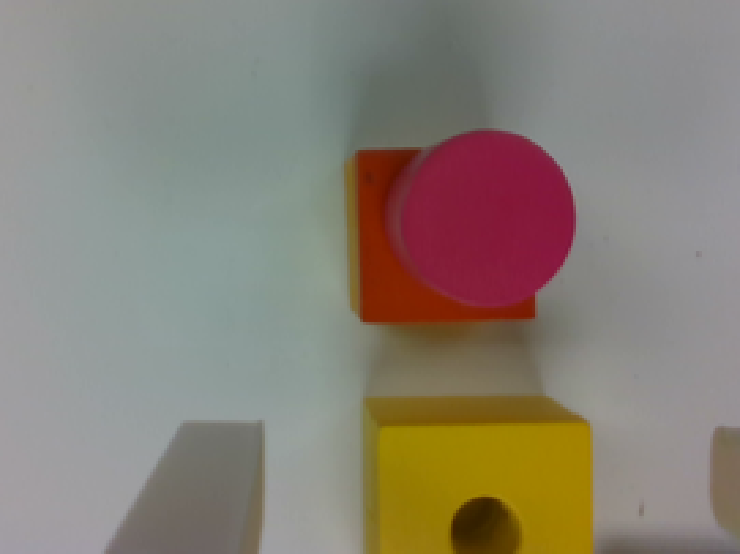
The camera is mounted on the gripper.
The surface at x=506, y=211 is 5.4 cm above the table.
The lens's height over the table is 21.9 cm.
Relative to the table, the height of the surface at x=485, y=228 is 5.4 cm.
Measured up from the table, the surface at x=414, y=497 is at 2.9 cm.
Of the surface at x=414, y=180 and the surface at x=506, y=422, the surface at x=414, y=180 is higher.
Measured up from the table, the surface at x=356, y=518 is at 0.0 cm.
